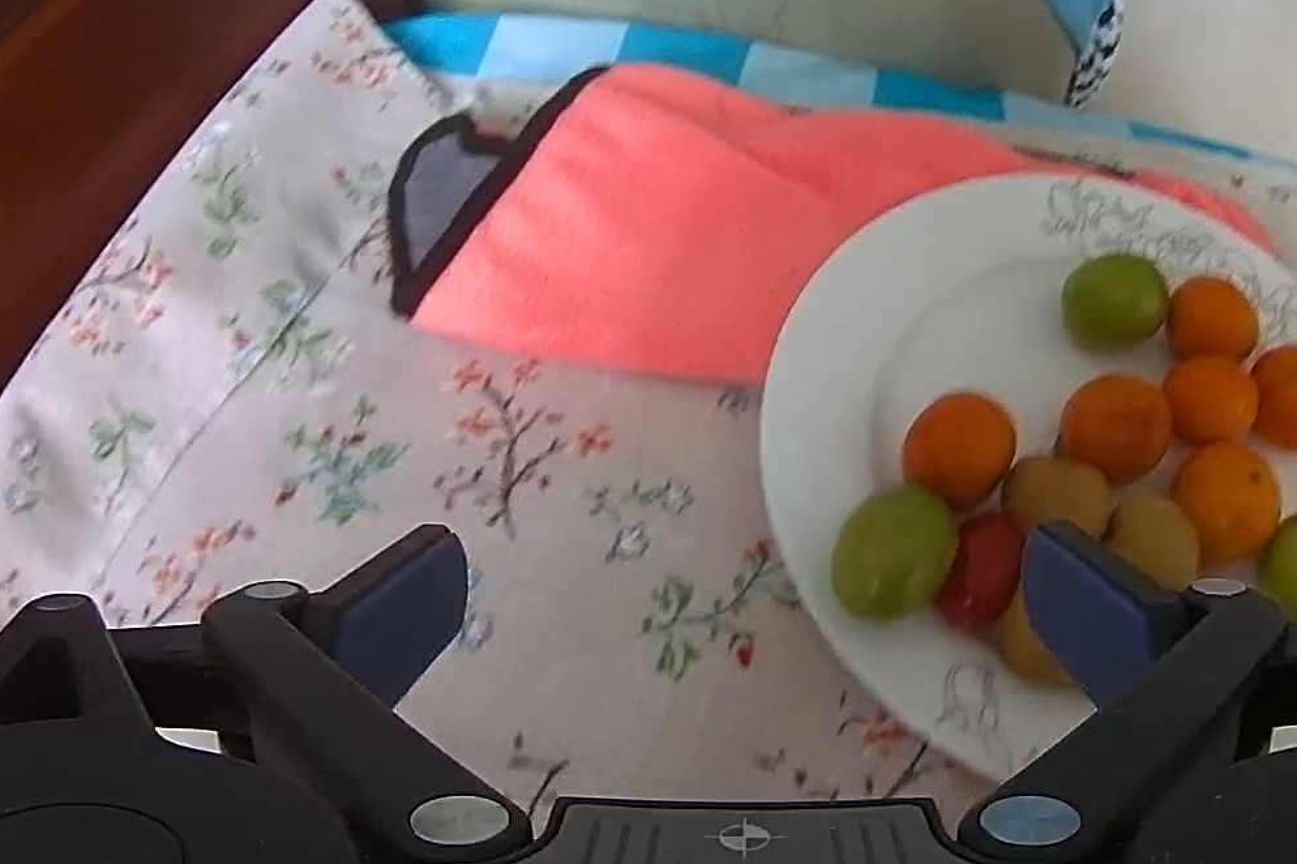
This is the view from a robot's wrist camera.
the green fruit at x=894, y=551, width
Answer: 1.1 in
Nearer to camera: the green fruit at x=894, y=551, or the white plate at x=938, y=298?
Answer: the green fruit
Estimate the true distance between the white plate at x=938, y=298 and the pink towel at x=663, y=227.
Answer: 3.4 in
How far back from the lens is the red fruit at x=981, y=581?
Answer: 8.9 in
